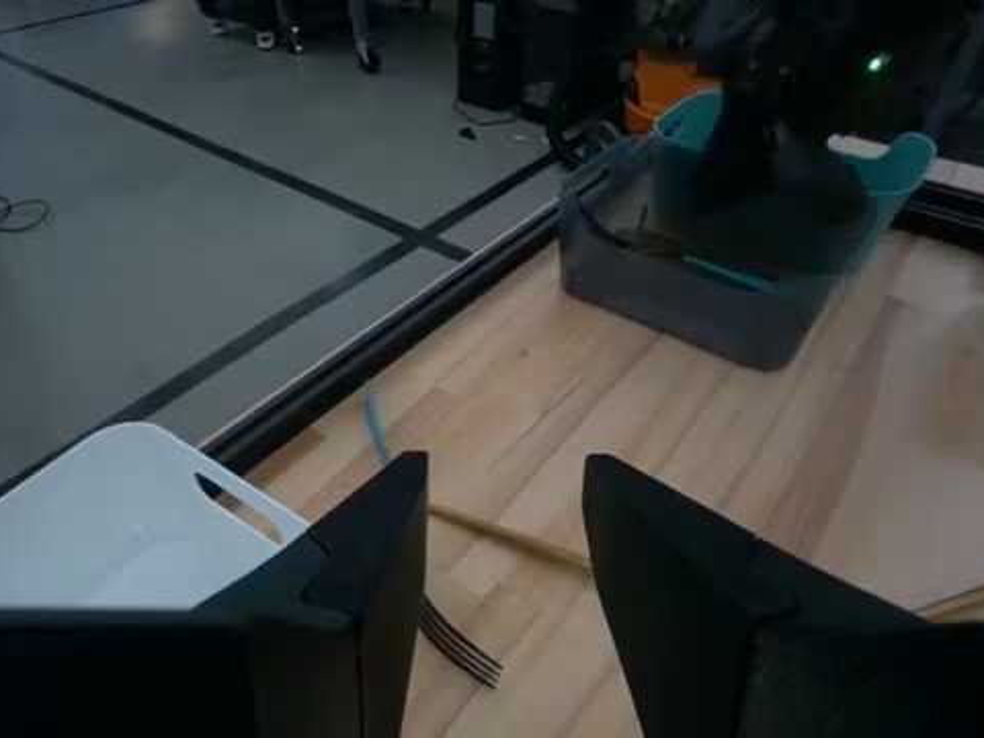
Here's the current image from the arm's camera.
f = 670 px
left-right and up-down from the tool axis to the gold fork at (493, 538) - 9 millimeters right, 146 millimeters down
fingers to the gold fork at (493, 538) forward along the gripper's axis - 204 millimeters
